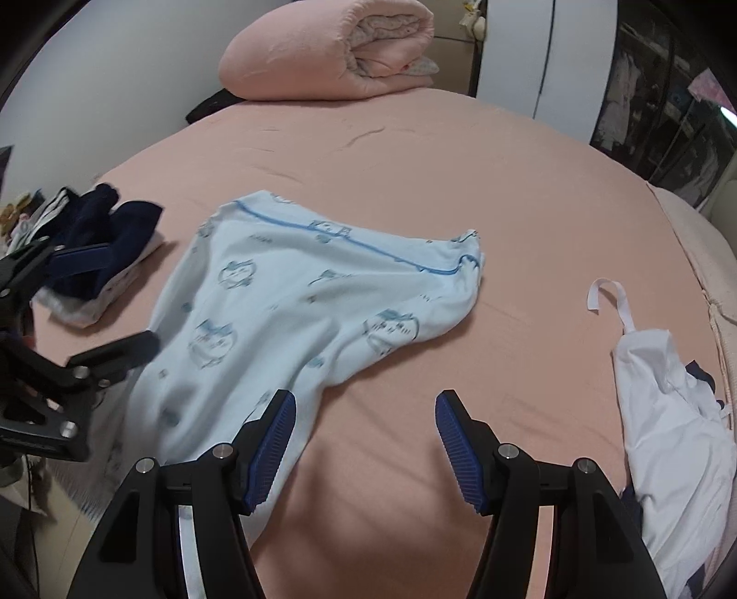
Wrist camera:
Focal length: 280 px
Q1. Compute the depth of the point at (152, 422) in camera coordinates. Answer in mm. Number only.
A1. 127

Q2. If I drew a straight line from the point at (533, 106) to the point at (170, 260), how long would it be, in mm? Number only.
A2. 1983

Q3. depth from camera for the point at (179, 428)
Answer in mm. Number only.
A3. 131

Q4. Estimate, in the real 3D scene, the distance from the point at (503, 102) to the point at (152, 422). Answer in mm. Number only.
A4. 2056

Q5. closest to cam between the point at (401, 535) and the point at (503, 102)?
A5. point at (401, 535)

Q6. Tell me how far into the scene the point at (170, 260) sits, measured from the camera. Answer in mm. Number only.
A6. 233

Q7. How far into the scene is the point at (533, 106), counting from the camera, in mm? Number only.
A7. 1145

